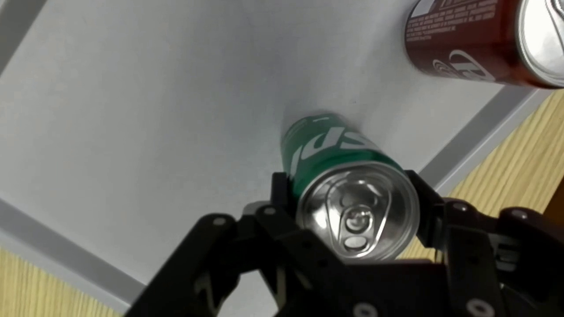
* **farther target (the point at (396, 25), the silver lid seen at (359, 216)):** point at (396, 25)
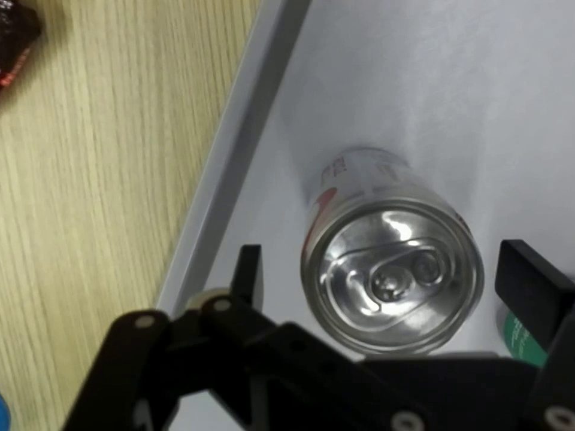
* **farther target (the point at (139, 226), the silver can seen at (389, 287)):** point at (139, 226)
